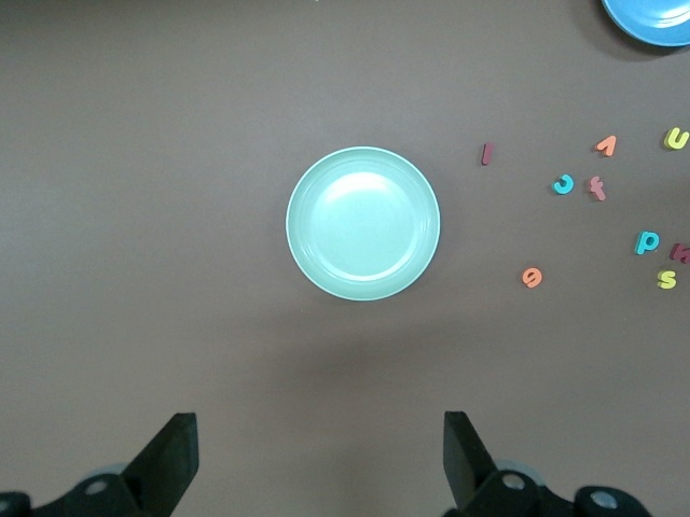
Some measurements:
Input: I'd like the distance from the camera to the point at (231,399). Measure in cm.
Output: 60 cm
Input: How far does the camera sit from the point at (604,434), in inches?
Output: 24 in
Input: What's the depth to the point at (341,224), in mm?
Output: 553 mm
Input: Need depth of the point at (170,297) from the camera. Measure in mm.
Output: 576 mm
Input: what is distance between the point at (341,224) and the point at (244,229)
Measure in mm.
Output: 131 mm
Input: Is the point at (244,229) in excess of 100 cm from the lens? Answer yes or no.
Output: no
